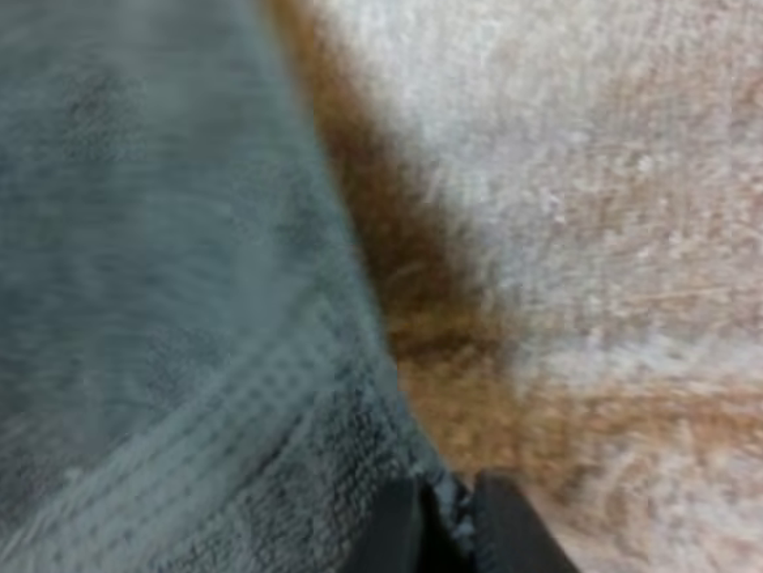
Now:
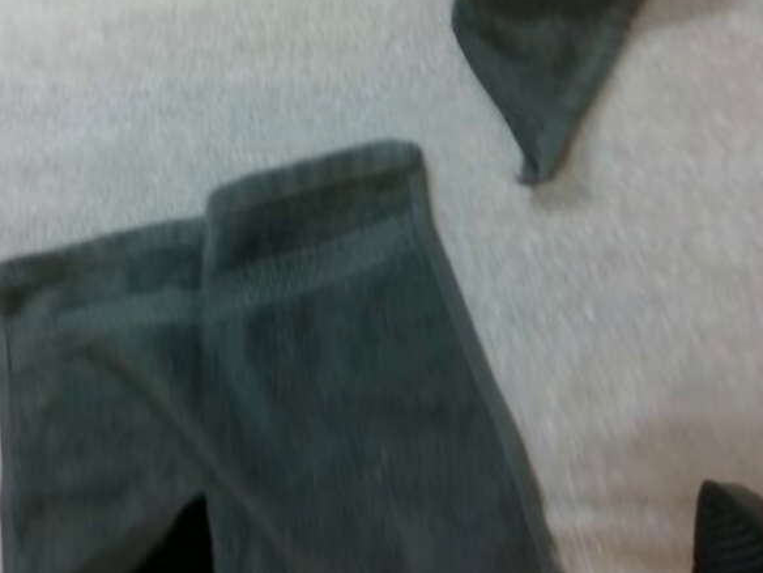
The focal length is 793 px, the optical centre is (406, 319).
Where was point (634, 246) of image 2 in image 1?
out of view
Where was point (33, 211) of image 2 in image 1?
out of view
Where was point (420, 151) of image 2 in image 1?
out of view
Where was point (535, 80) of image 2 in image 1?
out of view
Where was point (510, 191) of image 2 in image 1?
out of view
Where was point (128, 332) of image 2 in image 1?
out of view
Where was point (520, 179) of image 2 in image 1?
out of view
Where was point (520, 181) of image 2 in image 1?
out of view
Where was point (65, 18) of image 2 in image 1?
out of view
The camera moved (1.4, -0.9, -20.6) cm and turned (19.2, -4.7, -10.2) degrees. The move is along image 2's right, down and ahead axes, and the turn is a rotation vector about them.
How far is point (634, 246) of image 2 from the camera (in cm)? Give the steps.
In image 1: out of view, so can't triangulate
Estimated depth ≈ 38.3 cm
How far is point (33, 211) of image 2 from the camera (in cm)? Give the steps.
In image 1: out of view, so can't triangulate
Estimated depth ≈ 50.0 cm
